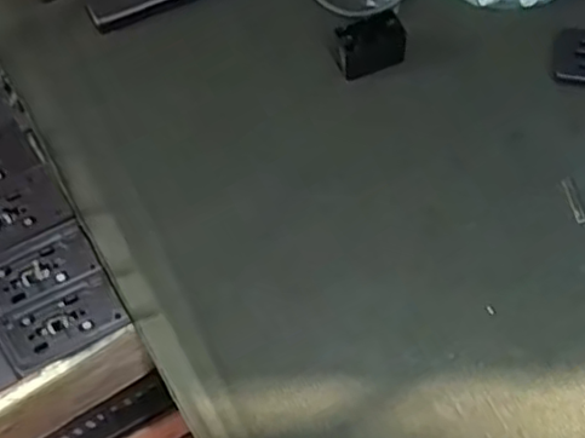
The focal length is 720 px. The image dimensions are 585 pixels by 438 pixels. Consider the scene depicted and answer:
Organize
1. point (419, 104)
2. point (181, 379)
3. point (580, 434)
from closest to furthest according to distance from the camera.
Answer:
point (580, 434)
point (181, 379)
point (419, 104)

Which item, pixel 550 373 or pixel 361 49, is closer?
pixel 550 373

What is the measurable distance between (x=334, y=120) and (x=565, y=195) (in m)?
0.185

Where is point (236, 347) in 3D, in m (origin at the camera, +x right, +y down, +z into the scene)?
(-0.037, 0.087, 0.488)

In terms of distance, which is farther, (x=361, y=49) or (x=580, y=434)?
(x=361, y=49)

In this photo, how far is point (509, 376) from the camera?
46.5 centimetres

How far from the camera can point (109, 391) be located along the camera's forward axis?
1.955ft

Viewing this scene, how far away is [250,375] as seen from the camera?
0.480 meters

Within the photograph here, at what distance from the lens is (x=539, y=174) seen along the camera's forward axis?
0.530 m

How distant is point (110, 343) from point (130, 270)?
0.057 metres

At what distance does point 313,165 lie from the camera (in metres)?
0.548

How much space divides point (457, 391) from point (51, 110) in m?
0.376

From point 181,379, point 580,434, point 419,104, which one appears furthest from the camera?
point 419,104

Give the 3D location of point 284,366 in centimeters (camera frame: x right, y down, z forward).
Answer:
(-0.5, 9.9, 48.1)

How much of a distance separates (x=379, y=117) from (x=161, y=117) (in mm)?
168

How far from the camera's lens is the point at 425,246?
512 mm

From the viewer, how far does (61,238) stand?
563mm

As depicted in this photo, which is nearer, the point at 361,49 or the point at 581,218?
the point at 581,218

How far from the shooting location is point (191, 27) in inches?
24.48

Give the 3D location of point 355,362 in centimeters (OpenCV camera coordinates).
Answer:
(4.3, 9.7, 48.1)

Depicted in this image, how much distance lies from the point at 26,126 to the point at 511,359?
41.4 cm

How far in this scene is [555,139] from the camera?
1.780ft

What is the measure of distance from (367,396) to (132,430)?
0.485 meters
